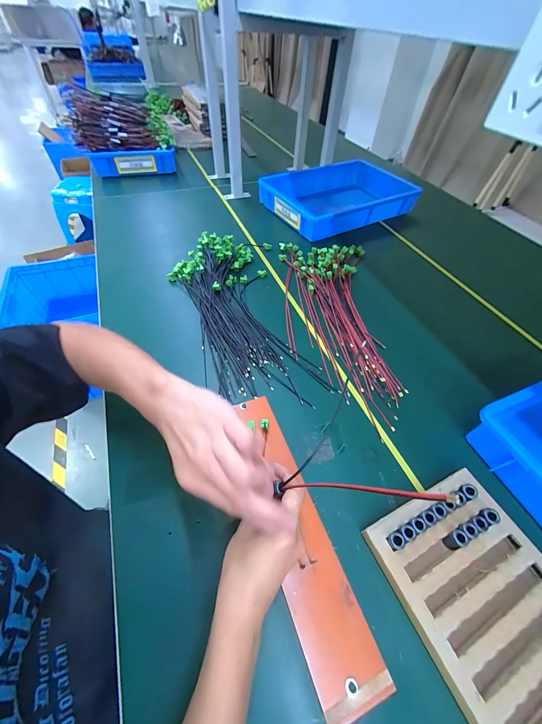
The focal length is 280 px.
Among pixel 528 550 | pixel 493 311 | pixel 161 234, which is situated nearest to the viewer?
pixel 528 550

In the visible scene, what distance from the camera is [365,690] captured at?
0.262 metres

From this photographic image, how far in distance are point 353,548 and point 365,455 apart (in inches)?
4.81

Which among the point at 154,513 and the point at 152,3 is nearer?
the point at 154,513

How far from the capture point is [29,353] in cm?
30.7

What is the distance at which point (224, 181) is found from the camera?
0.992m

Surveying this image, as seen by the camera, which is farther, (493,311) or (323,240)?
(323,240)

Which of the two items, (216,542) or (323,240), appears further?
(323,240)

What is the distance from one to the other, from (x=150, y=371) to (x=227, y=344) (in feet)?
0.719

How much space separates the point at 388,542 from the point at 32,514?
15.35 inches

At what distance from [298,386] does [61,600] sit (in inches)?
15.33

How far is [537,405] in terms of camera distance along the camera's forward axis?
46.6 cm

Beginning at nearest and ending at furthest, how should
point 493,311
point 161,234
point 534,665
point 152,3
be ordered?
point 534,665
point 493,311
point 161,234
point 152,3

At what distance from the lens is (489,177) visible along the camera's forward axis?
2030 mm

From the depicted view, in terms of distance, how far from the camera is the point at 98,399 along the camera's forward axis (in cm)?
118.0

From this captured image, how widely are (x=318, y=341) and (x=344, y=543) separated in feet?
1.101

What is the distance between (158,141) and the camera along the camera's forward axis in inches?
36.17

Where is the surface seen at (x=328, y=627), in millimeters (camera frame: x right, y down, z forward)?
(60, 276, 287)

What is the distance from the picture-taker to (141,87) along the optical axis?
172.5 centimetres

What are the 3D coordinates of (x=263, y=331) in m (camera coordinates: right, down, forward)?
(-0.015, -0.061, 0.548)

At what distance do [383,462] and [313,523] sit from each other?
14.1 centimetres

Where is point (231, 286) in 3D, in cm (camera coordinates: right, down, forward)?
(-9.0, -17.2, 63.1)

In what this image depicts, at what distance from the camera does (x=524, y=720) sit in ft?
0.813
